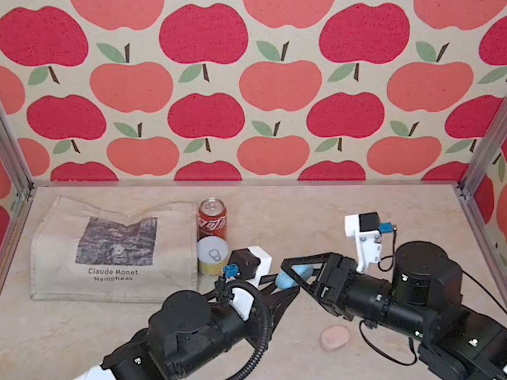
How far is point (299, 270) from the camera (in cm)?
65.5
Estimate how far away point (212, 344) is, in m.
0.59
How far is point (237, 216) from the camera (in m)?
1.17
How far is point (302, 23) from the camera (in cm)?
97.6
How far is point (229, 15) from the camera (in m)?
0.95
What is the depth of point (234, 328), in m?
0.61
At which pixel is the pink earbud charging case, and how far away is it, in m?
(332, 338), 0.928 m
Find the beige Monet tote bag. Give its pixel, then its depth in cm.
(82, 250), 99.3 cm
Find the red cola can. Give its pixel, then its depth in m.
(213, 221), 1.030 m
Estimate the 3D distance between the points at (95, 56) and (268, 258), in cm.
68.3
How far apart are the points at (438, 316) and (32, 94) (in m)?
0.97
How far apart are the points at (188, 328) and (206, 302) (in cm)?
3.8
